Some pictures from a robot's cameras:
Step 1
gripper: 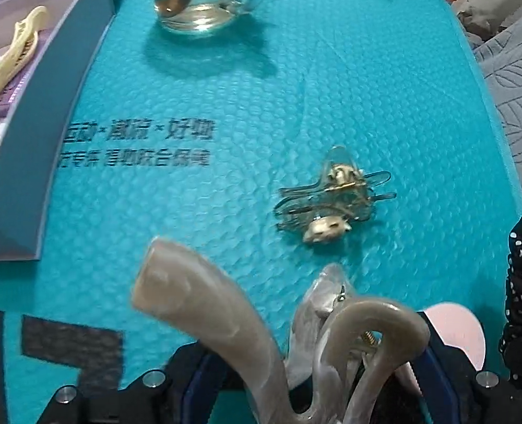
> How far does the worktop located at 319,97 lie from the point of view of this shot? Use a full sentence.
From the lens, the worktop located at 319,97 is about 7.9 in away.
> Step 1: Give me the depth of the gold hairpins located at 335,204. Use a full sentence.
The camera depth at the gold hairpins located at 335,204 is 5.9 in.
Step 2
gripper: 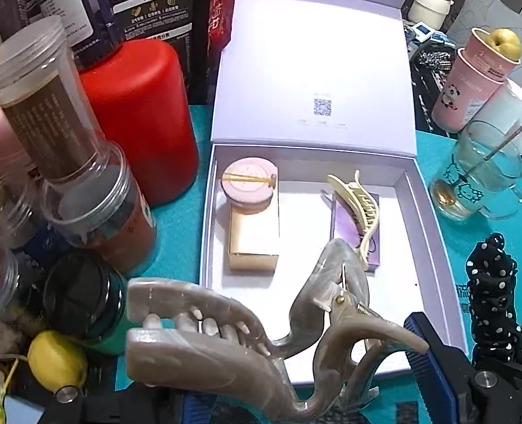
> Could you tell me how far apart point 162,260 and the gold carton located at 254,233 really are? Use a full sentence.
The estimated distance from the gold carton located at 254,233 to point 162,260 is 3.9 in.
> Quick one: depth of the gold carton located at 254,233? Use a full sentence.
The camera depth at the gold carton located at 254,233 is 11.0 in.
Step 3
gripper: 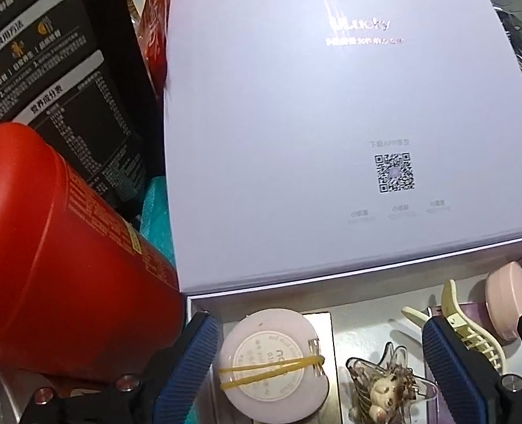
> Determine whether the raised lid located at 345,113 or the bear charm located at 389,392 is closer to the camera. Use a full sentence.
The raised lid located at 345,113 and the bear charm located at 389,392 differ in depth, and the closer of them is the bear charm.
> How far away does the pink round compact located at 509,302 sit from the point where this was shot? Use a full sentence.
The camera is separated from the pink round compact located at 509,302 by 5.3 in.
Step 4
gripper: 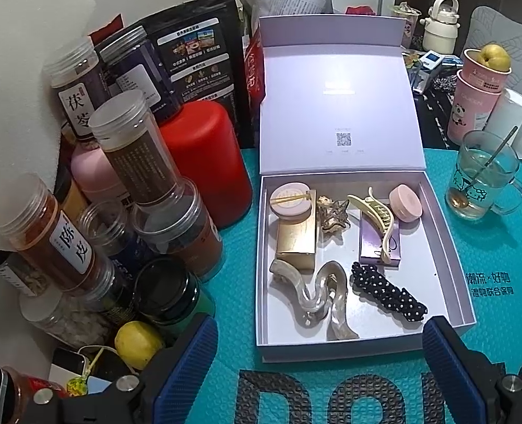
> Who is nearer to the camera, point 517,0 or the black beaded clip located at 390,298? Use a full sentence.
The nearer to the camera, of point 517,0 and the black beaded clip located at 390,298, is the black beaded clip located at 390,298.
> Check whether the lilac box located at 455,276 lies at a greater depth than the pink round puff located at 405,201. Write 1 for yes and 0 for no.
0
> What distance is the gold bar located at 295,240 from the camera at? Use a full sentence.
The gold bar located at 295,240 is at a depth of 14.2 in.
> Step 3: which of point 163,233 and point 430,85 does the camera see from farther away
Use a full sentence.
Between point 163,233 and point 430,85, the greater distance from the camera belongs to point 163,233.
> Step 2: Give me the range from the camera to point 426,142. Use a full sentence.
Point 426,142 lies at roughly 16.2 in from the camera.
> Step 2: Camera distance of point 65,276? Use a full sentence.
The distance between the lens and point 65,276 is 8.4 in.
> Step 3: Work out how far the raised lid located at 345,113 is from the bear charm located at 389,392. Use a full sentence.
The direct distance between the raised lid located at 345,113 and the bear charm located at 389,392 works out to 5.3 in.
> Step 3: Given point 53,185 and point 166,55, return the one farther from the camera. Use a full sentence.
Measured from the camera, the farther of point 53,185 and point 166,55 is point 166,55.
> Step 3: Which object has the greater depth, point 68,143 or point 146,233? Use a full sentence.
Between point 68,143 and point 146,233, the greater distance from the camera belongs to point 146,233.
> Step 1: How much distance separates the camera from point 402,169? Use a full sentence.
Measured from the camera, point 402,169 is 7.2 in away.
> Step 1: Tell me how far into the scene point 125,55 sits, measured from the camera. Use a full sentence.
From the lens, point 125,55 is about 8.3 in away.
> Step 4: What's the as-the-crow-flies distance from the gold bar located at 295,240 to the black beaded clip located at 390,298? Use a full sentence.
distance from the gold bar located at 295,240 to the black beaded clip located at 390,298 is roughly 4.9 in
